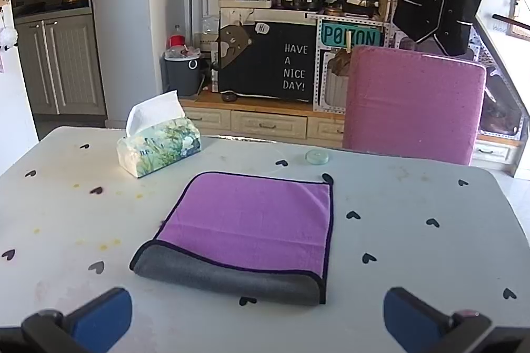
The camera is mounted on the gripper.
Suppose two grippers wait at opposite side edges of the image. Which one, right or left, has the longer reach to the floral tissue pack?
right

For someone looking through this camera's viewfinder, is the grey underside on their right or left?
left

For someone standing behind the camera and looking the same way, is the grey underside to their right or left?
left

